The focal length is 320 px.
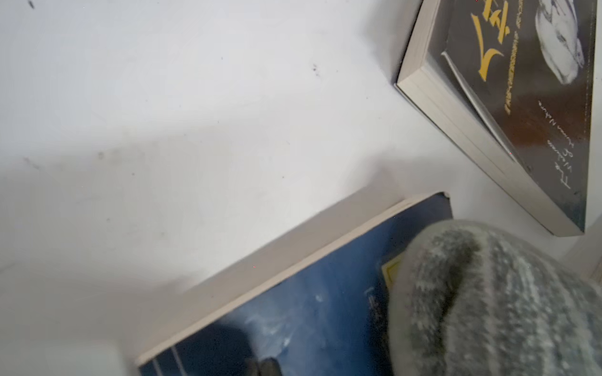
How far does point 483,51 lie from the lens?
6.85 inches

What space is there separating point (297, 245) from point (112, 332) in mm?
66

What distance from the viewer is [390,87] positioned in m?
0.166

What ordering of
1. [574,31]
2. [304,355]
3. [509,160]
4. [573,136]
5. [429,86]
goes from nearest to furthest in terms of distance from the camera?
[304,355] < [429,86] < [509,160] < [573,136] < [574,31]

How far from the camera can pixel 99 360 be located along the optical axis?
0.082 metres

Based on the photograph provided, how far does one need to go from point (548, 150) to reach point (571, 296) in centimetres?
12.6

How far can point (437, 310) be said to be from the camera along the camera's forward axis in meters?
0.113

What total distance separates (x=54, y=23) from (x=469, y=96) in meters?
0.166

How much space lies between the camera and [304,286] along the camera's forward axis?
0.352 feet

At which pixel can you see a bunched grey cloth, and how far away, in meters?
[521,347], 0.096 meters

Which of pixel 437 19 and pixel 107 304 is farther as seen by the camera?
pixel 437 19

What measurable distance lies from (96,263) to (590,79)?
0.326 m

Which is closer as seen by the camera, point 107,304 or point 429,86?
point 107,304

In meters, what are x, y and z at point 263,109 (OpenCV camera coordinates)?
(-0.015, -0.028, 0.123)

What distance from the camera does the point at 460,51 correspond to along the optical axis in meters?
0.159

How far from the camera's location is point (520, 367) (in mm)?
95

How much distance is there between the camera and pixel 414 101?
17.1cm

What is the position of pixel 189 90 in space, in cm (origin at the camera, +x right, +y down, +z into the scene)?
(-3.9, -3.2, 10.8)
